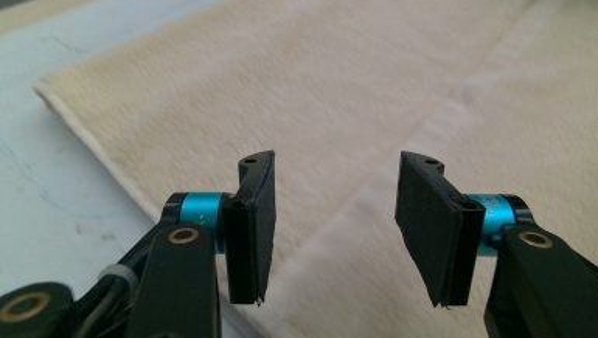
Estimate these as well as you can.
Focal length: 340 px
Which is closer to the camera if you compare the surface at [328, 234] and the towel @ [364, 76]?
the surface at [328, 234]
